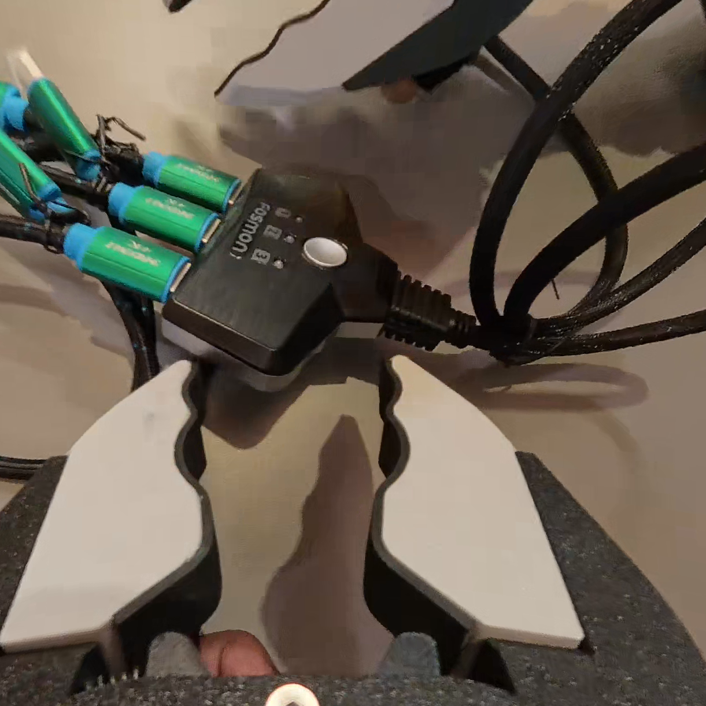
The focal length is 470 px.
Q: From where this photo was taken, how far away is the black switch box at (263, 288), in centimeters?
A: 13.4 centimeters
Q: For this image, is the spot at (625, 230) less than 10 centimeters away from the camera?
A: nope
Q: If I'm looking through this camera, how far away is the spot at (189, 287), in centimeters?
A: 12.6 centimeters
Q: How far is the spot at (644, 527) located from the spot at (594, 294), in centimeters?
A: 10.1 centimeters
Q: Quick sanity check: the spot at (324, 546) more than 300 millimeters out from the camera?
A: nope
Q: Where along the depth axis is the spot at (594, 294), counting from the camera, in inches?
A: 9.0 inches
